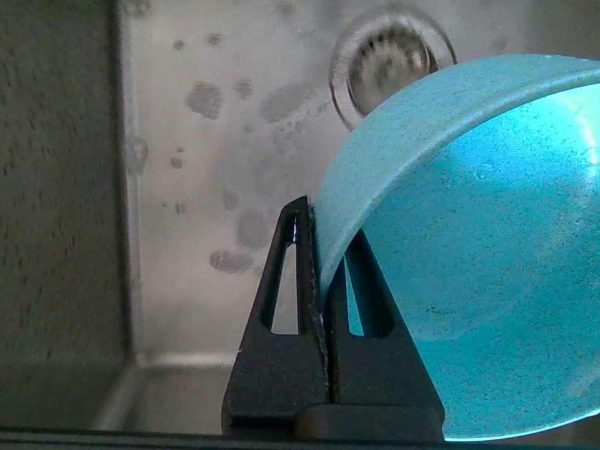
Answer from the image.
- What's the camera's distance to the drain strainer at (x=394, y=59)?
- approx. 14.5 in
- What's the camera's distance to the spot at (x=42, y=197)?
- approx. 8.4 in
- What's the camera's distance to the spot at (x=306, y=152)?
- approx. 14.6 in
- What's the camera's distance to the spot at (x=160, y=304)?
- approx. 14.5 in
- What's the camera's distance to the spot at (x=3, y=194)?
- approx. 7.0 in
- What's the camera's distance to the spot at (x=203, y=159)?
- approx. 14.0 in
